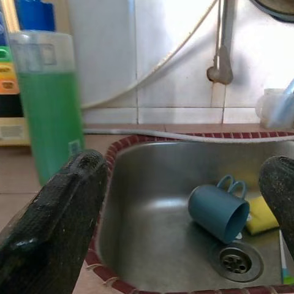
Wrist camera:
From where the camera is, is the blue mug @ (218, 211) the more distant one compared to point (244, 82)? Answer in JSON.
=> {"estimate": false}
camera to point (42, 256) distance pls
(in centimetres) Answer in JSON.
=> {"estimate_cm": 5.8}
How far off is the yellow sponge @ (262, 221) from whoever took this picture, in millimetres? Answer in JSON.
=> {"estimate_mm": 442}
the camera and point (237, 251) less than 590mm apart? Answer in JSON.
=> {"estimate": true}
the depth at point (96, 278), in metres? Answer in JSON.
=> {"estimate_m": 0.187}
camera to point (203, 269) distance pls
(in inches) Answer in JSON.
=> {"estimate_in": 15.2}
